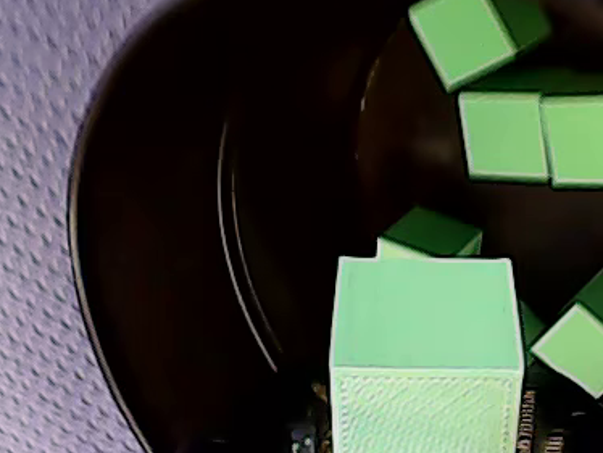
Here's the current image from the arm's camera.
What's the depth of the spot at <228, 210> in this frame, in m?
I'd say 0.244 metres.
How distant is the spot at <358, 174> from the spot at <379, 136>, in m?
It comes to 0.013 metres.
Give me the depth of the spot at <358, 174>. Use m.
It's 0.255 metres away.
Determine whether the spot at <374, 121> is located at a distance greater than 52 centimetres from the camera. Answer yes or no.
no
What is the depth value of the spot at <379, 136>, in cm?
25.0 centimetres from the camera.
